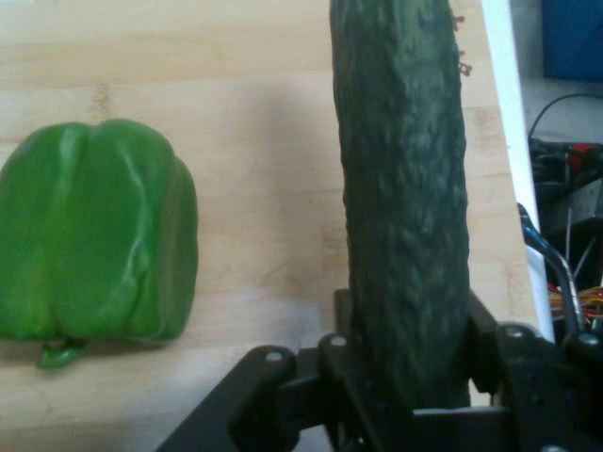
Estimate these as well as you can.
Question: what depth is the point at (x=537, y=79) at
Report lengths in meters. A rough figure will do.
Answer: 0.87

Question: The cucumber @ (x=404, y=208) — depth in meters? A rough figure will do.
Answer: 0.14

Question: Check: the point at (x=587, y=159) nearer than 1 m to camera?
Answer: Yes.

